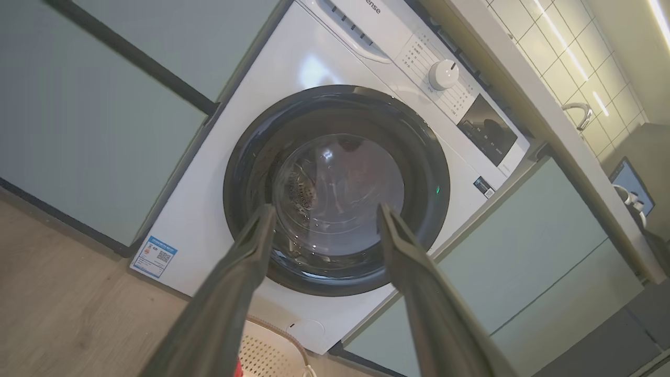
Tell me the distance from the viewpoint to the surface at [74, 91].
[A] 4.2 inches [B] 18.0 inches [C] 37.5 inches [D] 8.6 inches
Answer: B
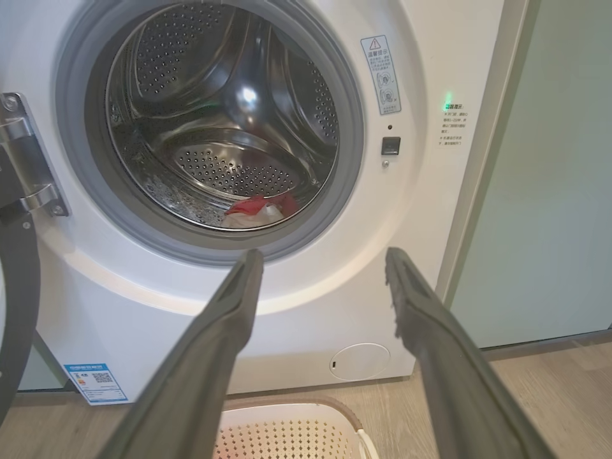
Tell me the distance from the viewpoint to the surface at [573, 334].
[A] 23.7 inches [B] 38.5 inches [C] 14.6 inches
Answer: A
